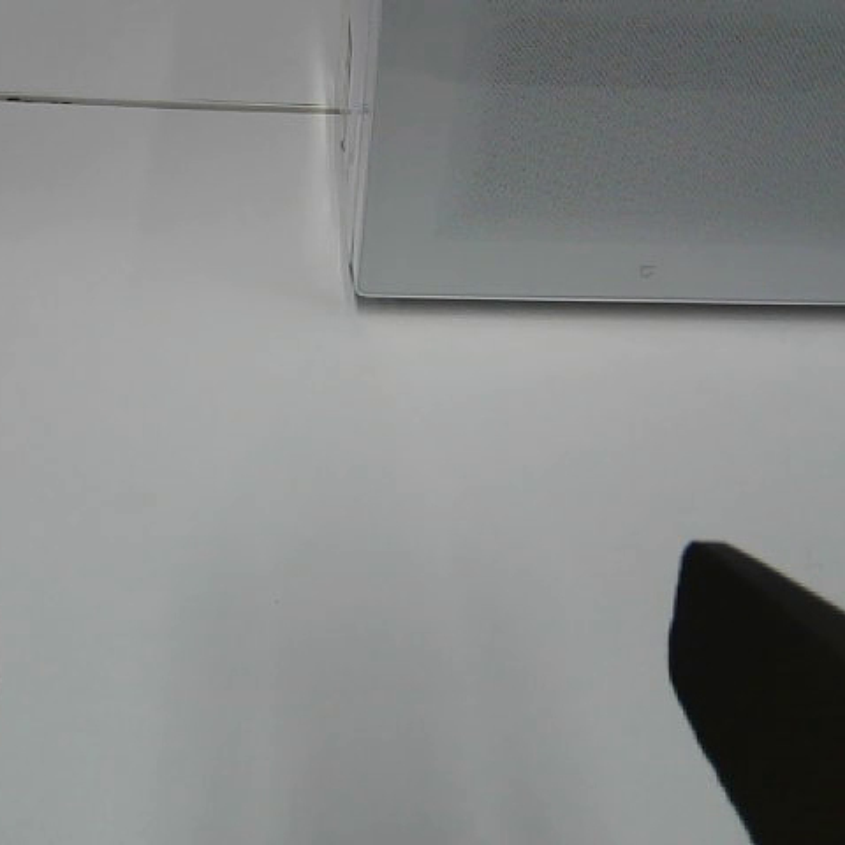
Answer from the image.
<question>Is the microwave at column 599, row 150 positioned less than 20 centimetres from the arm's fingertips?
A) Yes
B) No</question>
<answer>B</answer>
